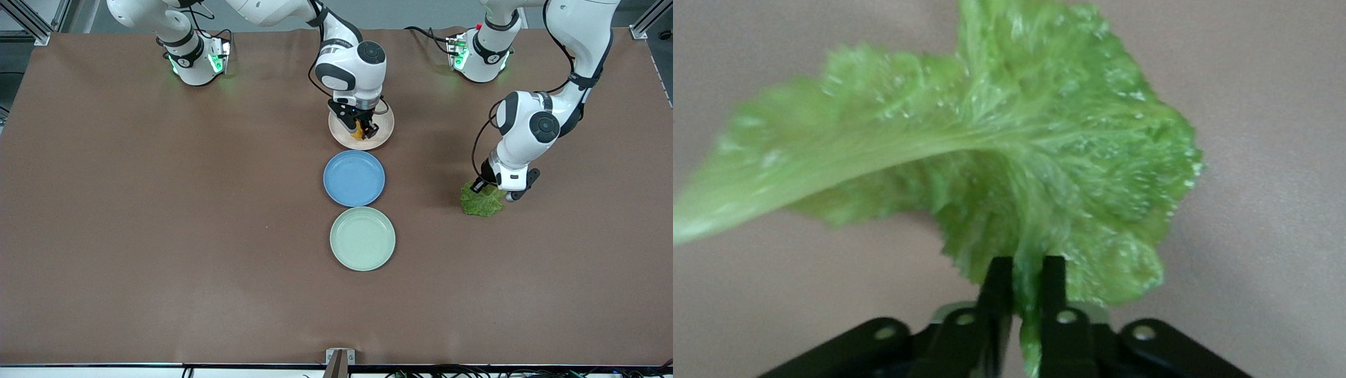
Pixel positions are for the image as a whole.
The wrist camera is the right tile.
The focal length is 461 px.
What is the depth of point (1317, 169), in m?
0.198
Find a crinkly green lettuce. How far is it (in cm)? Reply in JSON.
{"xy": [1029, 149], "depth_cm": 14.9}
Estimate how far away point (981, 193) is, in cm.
15.6
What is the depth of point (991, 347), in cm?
12.0
